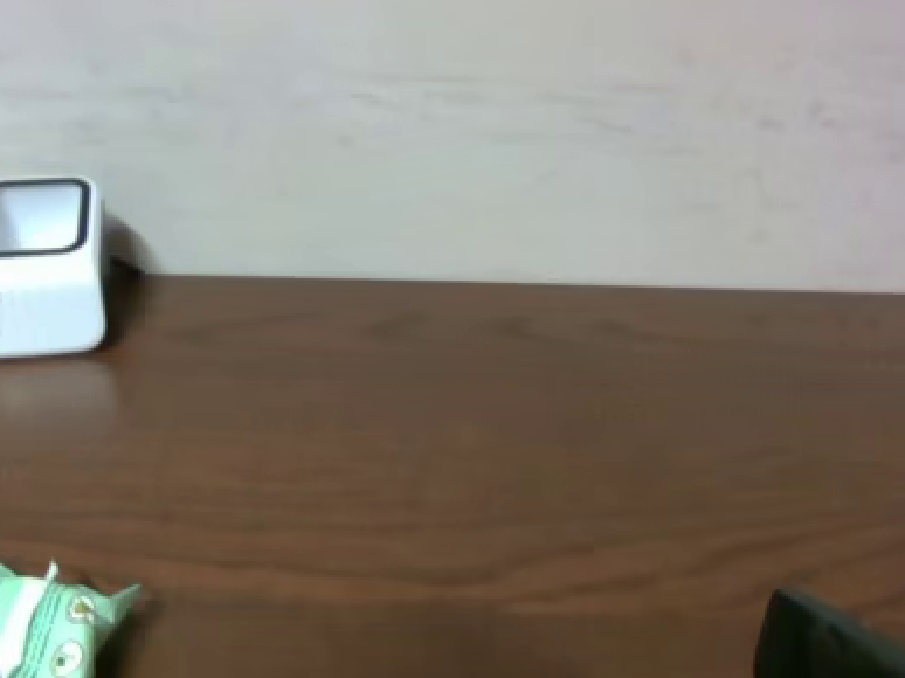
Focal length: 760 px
Cropping away the upper part of the picture bit by bit, which of the scanner or the packet at (38, 676) is the last to remain?
the packet
In 'the scanner is ___ the camera than the packet at (38, 676)', which phrase, farther from or closer to, would make the sentence wrong?
closer to
Would it be wrong to say the scanner is in the left half of the picture?
no
Which way must the camera pan, right or left, for the scanner to leave the frame without ever passing the middle?
right
With a depth crop keeping only points closer than some threshold, which of the scanner or the packet at (38, 676) could be kept while the other is removed?
the packet
A curtain is raised over the photo from its bottom edge. Which of the packet at (38, 676) or the scanner gets covered first?
the packet
